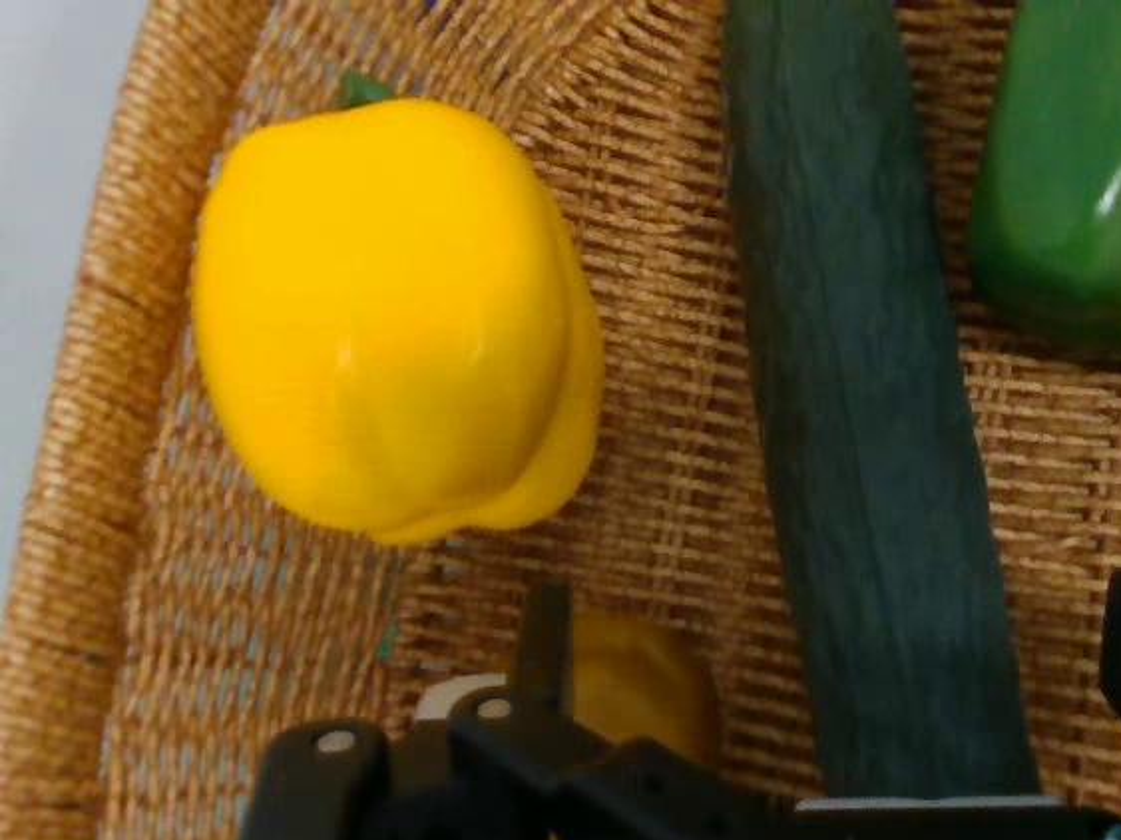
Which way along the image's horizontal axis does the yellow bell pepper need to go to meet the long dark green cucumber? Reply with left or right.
Right
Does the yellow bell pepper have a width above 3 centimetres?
Yes
